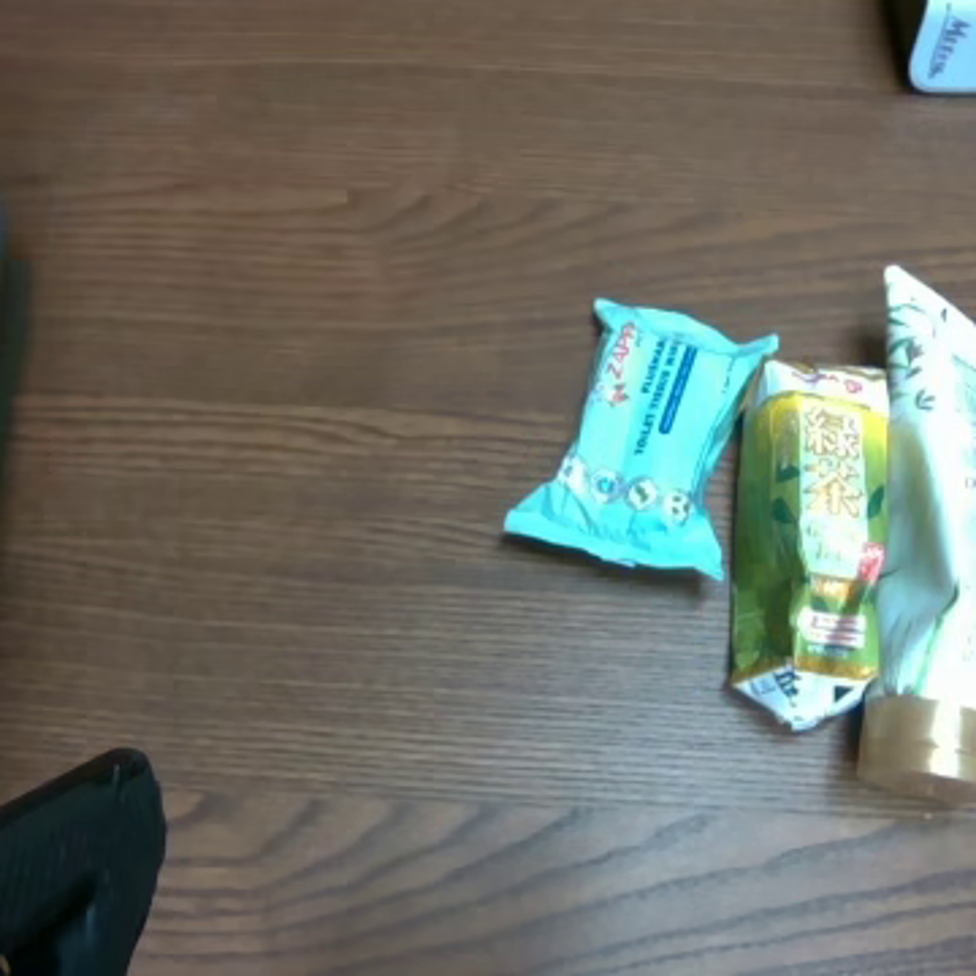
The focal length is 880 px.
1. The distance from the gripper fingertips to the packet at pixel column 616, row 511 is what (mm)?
Around 249 millimetres to the packet at pixel column 616, row 511.
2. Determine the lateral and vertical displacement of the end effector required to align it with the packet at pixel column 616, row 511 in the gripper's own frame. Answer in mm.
Go 2 millimetres right and 86 millimetres down.
